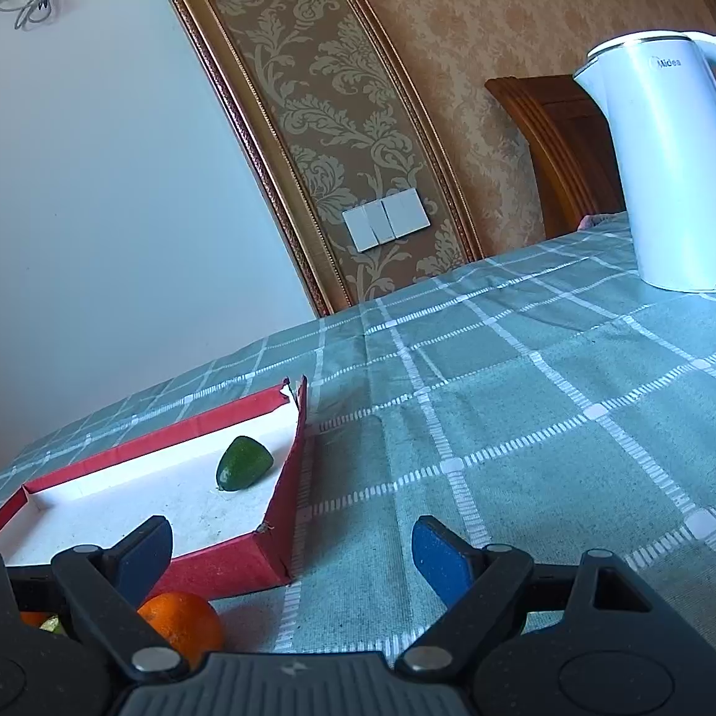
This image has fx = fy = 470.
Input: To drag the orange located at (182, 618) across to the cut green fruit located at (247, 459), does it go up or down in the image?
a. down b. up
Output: b. up
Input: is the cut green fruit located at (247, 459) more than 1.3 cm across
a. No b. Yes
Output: b. Yes
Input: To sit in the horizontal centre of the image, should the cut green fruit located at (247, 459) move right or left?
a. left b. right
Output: b. right
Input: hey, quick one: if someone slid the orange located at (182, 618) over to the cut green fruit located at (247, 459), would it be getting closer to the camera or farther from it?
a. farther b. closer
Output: a. farther
